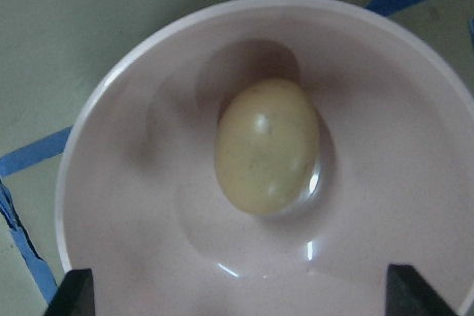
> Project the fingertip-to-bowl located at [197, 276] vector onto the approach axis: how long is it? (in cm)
Around 5.4 centimeters
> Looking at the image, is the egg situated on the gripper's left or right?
Right
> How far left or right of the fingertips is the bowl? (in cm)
Left by 1.3 centimeters
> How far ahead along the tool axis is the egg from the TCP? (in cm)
Around 3.4 centimeters
